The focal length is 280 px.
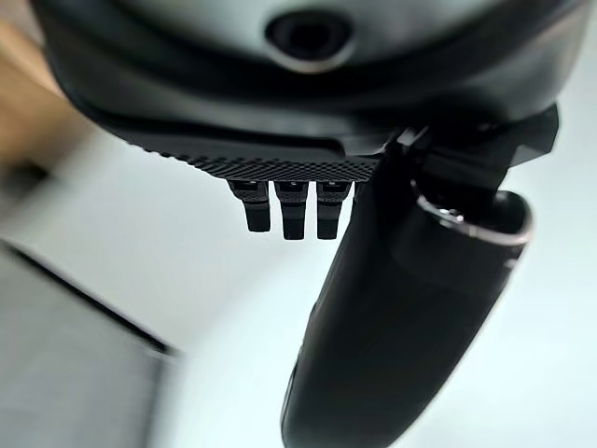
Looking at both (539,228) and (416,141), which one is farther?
(539,228)

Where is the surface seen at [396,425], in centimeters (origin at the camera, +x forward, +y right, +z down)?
(7.9, 2.4, 5.3)

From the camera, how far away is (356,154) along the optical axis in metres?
0.07

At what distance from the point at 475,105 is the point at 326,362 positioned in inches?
2.64

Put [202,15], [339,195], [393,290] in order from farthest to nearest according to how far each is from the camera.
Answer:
[339,195] → [393,290] → [202,15]

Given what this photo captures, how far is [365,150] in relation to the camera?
63 mm

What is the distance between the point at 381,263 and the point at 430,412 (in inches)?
16.17

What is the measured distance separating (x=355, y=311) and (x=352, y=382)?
22 millimetres

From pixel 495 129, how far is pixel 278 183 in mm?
95

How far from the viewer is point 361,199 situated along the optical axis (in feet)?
0.22

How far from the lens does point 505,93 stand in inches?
1.94

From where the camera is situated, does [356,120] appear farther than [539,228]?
No

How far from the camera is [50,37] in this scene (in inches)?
1.71

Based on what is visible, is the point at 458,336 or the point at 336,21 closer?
the point at 336,21

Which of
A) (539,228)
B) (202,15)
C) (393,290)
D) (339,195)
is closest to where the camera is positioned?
(202,15)

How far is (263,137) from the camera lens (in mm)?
59

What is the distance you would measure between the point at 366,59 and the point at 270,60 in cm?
1.5

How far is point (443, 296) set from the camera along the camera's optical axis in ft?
0.20

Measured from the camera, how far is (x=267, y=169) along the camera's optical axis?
80 mm

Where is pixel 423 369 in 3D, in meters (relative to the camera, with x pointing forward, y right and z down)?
(0.069, 0.027, 0.033)

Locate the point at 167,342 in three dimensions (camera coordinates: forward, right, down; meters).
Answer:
(0.965, -0.493, 0.364)

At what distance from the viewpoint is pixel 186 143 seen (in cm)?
6.2

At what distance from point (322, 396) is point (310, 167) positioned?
0.210ft
